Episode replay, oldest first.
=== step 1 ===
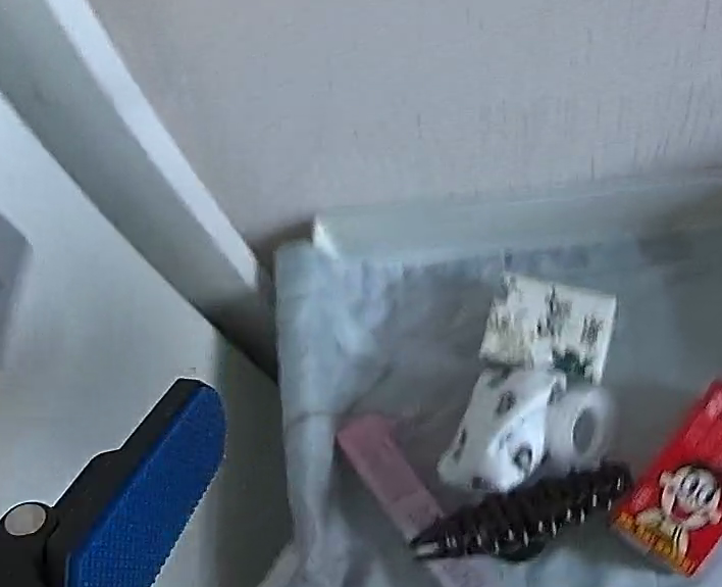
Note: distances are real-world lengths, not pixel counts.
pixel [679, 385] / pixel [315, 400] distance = 19.9cm.
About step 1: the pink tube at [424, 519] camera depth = 31.5cm.
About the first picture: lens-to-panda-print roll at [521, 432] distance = 30.2cm.
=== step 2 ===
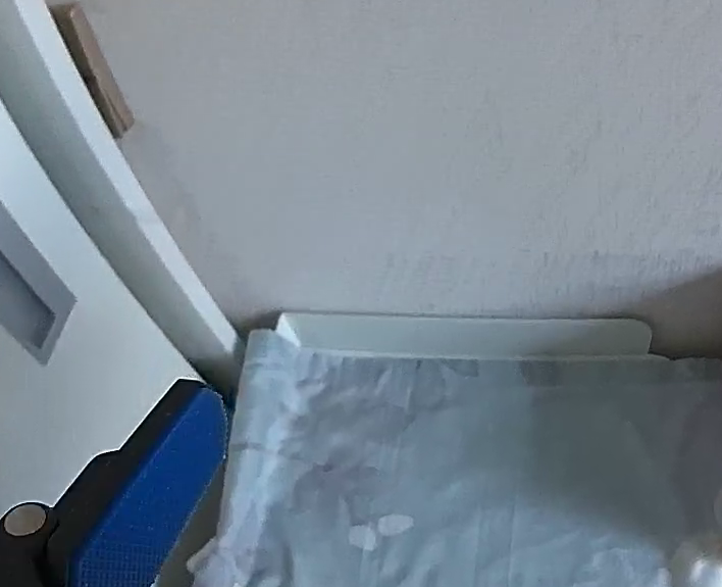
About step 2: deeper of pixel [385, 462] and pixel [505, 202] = Pixel [385, 462].
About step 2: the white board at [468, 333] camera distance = 47.6cm.
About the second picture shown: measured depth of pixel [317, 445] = 47.6cm.
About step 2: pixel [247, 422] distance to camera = 48.4cm.
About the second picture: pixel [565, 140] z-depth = 31.2cm.
